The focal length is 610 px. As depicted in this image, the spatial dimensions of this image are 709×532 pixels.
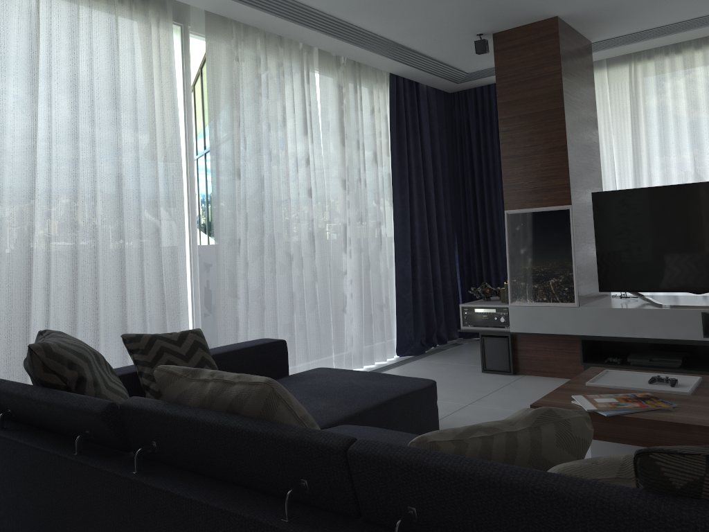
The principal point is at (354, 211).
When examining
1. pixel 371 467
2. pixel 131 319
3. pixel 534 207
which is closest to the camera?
pixel 371 467

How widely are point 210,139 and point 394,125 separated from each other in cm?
213

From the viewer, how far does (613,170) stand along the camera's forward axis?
5520 millimetres

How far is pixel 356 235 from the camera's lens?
16.5ft

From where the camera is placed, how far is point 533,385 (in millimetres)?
4130

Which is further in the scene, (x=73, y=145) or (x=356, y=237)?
(x=356, y=237)

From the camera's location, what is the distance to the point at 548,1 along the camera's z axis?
4055 millimetres

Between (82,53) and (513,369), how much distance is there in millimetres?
3509

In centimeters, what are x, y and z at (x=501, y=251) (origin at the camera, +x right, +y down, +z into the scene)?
(146, 40, 609)

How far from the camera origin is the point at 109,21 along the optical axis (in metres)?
3.44

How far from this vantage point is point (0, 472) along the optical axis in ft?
6.67

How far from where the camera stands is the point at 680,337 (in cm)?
379

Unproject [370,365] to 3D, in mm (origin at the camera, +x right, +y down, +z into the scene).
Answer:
(129, 1271, 5048)

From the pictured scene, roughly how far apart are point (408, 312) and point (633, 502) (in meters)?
4.64

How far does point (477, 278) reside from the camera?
243 inches

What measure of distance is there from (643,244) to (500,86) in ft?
4.99

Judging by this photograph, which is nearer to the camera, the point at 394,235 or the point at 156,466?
the point at 156,466

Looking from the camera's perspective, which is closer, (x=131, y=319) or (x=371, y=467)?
(x=371, y=467)

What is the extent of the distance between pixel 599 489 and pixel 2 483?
194 cm

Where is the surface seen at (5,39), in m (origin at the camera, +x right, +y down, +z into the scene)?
(-1.72, -0.85, 3.01)

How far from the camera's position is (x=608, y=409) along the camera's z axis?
2.25 m

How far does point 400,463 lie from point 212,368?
6.14 ft

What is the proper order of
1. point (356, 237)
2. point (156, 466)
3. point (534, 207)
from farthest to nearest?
point (356, 237) → point (534, 207) → point (156, 466)
